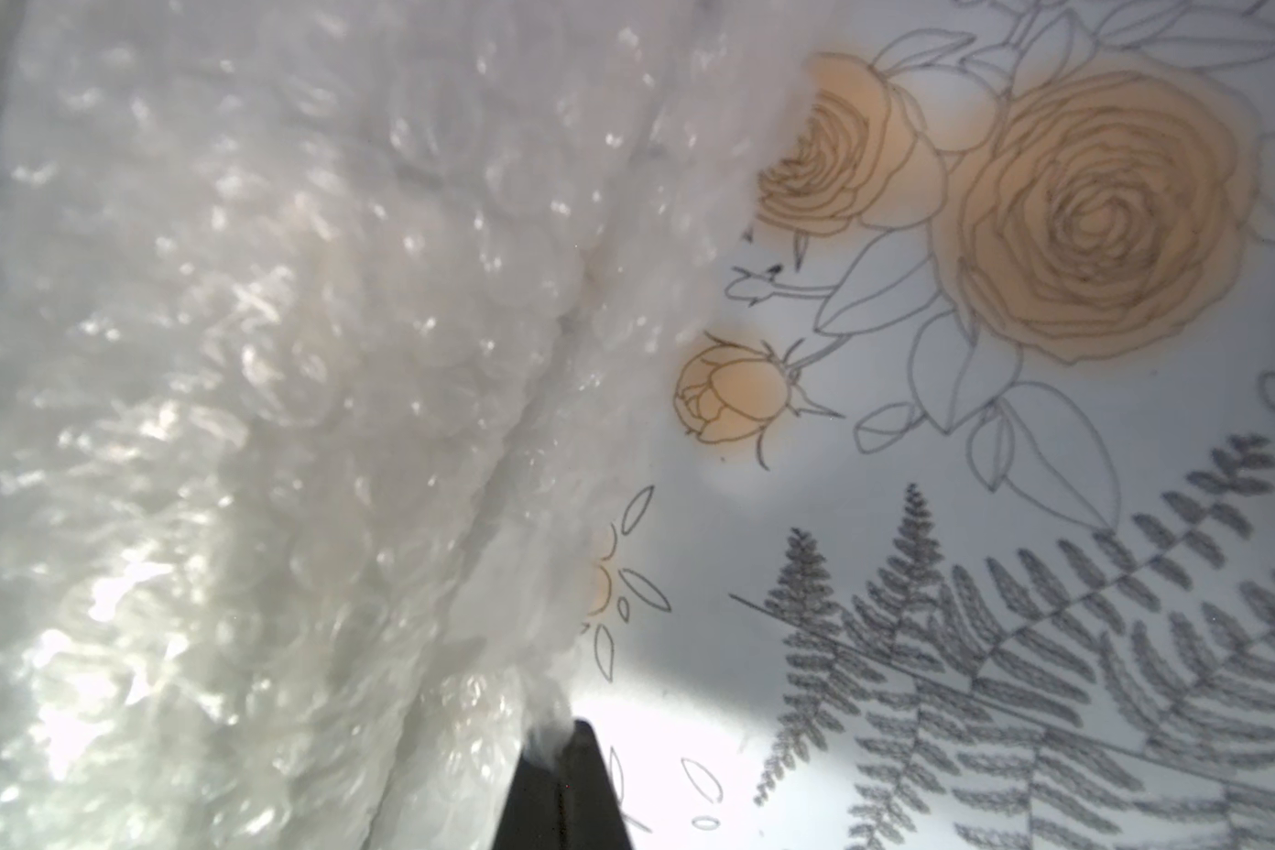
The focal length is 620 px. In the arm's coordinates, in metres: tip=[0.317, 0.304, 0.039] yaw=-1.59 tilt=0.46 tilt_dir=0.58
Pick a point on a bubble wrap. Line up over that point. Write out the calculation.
Bubble wrap: at (223, 759)
Spot straight below the gripper: (590, 677)
Error right in the image ≈ -0.026 m
Error up in the image ≈ 0.017 m, ignoring height (the point only appears below the landing spot because of the viewpoint)
Image right, in the arm's axes = (cos(yaw), sin(yaw)) = (cos(-1.59), sin(-1.59)) = (-0.019, -1.000)
Image up, in the arm's axes = (-sin(yaw), cos(yaw)) = (1.000, -0.019)
Move = error right × image right + error up × image up = -0.026 × (-0.019, -1.000) + 0.017 × (1.000, -0.019) = (0.017, 0.026) m
New position = tip + move = (0.317, 0.304) + (0.017, 0.026) = (0.334, 0.330) m
Distance to move = √(0.017² + 0.026²) = 0.031 m
Lined up before the move (within 0.02 m)? 0.031 ≥ 0.02, so no
